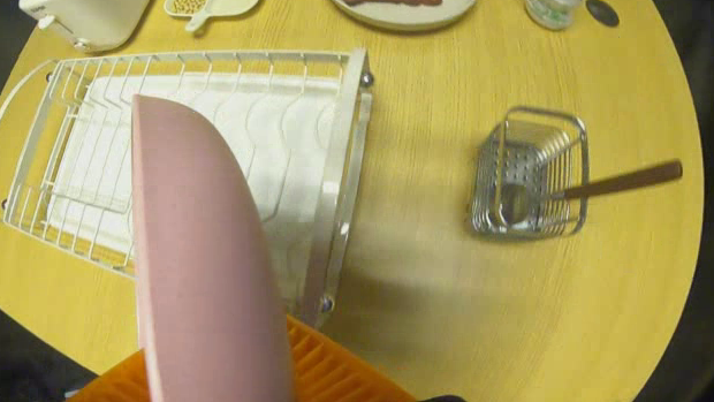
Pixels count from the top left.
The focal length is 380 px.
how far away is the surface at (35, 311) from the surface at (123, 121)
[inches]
13.1 in
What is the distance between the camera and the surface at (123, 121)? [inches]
15.7 in
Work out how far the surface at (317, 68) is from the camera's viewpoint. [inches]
15.3 in
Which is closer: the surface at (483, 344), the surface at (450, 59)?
the surface at (483, 344)
